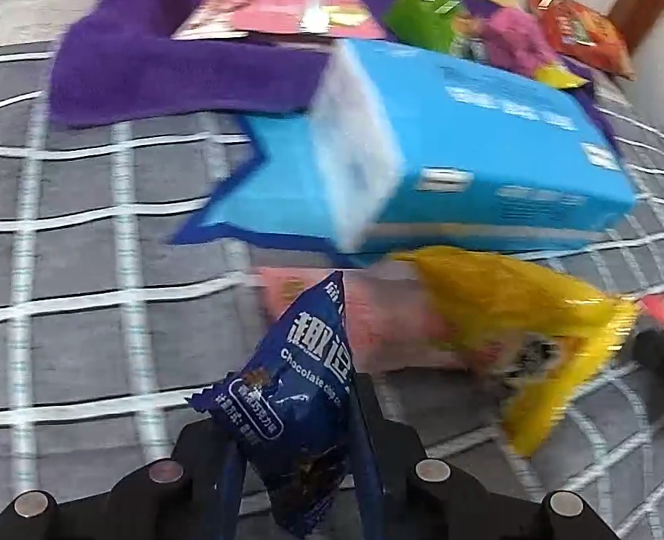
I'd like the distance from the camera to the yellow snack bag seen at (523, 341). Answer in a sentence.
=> The yellow snack bag seen at (523, 341) appears at a camera distance of 14.3 centimetres.
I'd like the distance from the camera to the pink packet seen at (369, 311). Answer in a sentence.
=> The pink packet seen at (369, 311) appears at a camera distance of 14.4 centimetres.
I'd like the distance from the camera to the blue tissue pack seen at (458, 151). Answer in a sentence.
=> The blue tissue pack seen at (458, 151) appears at a camera distance of 15.6 centimetres.
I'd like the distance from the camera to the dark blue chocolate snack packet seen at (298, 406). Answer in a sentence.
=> The dark blue chocolate snack packet seen at (298, 406) appears at a camera distance of 9.0 centimetres.
